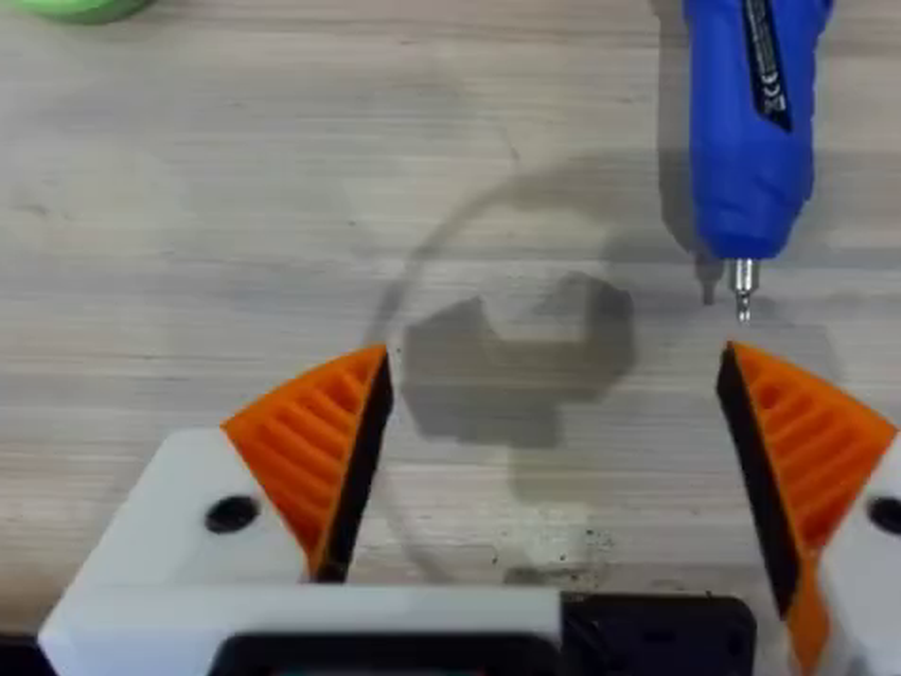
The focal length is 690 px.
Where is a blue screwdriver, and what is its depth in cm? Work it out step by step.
Position in the image: (754, 36)
Edges: (691, 160), (812, 160)
Size in pixels = 812 - 691 = 121 px
Real size ≈ 4.4 cm
Depth = focal length · real size / size in pixels = 690 · 4.4 / 121 = 25.1 cm
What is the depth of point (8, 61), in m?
0.283
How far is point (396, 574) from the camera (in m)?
0.322
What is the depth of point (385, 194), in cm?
29.3
